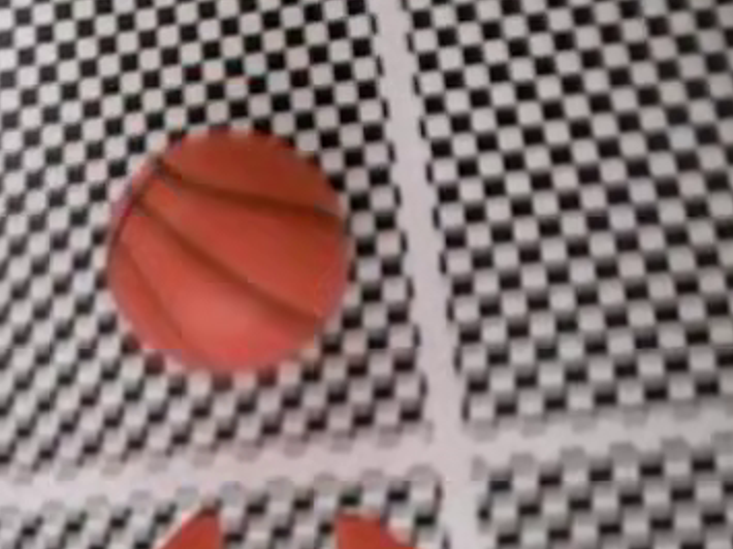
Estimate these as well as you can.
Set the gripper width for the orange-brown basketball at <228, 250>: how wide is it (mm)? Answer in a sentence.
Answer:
The span of the orange-brown basketball at <228, 250> from edge to edge is 54 mm.
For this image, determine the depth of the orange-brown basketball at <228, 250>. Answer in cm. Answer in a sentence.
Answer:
In camera coordinates, the orange-brown basketball at <228, 250> has a depth of 15.1 cm.
